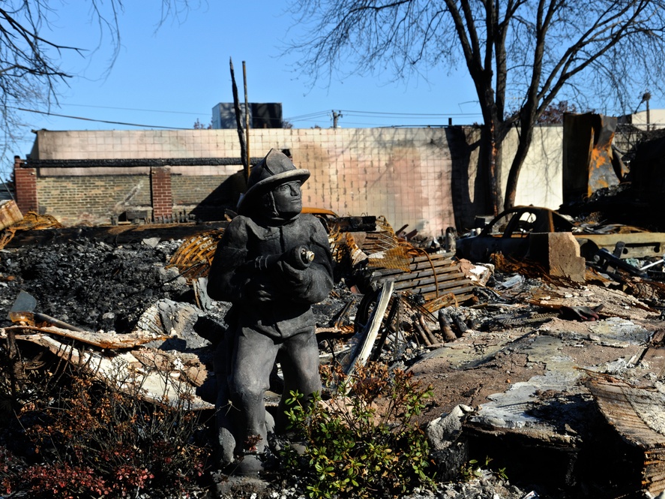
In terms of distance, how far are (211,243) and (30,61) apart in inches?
271

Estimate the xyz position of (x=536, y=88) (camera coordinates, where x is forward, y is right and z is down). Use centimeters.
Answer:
(1827, 580, -459)

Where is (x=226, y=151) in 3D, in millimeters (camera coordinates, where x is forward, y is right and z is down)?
(17740, -2943, -2734)

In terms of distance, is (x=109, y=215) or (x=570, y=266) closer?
(x=570, y=266)

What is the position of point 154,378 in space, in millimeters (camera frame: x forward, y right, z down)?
(4879, -1368, 989)

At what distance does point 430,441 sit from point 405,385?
0.36 m

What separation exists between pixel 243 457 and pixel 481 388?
1790 millimetres

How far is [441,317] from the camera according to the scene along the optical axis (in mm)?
6760

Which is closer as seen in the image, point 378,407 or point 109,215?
point 378,407

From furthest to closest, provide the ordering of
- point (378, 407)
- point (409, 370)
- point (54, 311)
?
point (54, 311) > point (409, 370) > point (378, 407)

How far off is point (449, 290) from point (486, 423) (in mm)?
5434

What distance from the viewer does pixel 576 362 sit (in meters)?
4.80

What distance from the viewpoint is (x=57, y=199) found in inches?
641

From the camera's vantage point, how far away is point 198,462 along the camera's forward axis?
3377 mm

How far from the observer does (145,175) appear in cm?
1662

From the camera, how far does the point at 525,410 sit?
3.72 metres

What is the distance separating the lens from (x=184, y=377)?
16.1ft

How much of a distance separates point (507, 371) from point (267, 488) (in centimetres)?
213

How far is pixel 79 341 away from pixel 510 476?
3080 millimetres

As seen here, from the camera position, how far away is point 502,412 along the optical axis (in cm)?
372

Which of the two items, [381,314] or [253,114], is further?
[253,114]

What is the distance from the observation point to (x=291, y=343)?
3681mm

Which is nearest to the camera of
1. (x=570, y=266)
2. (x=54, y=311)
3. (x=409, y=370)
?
(x=409, y=370)
